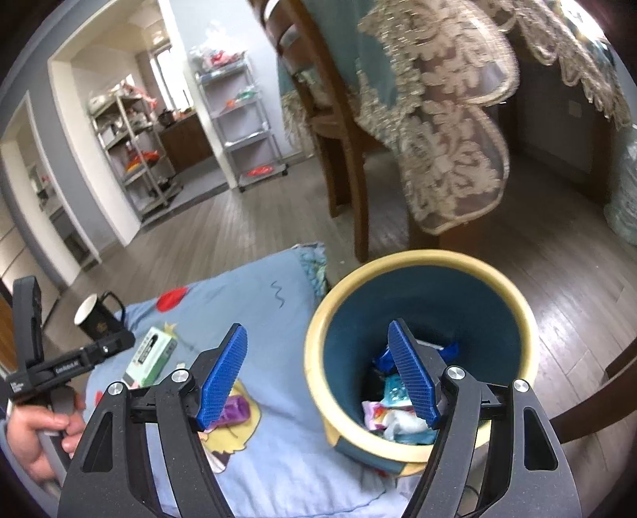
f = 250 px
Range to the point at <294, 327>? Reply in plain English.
The point at <294, 327> has a depth from the camera of 315mm.

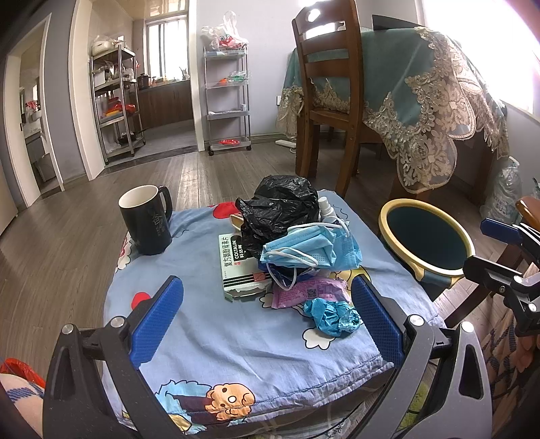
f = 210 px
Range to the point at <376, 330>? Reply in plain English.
The point at <376, 330> has a depth from the camera of 75mm.

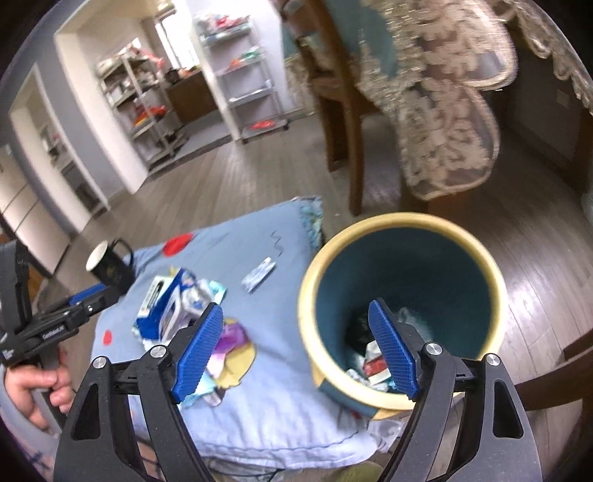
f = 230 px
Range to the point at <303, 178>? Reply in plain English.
The point at <303, 178> has a depth from the camera of 947mm.

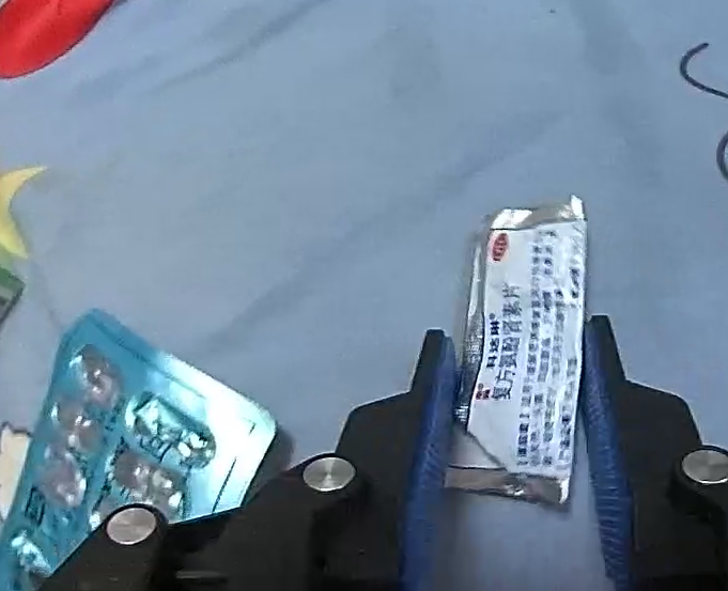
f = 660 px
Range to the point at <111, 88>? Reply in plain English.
The point at <111, 88> has a depth from the camera of 207mm.

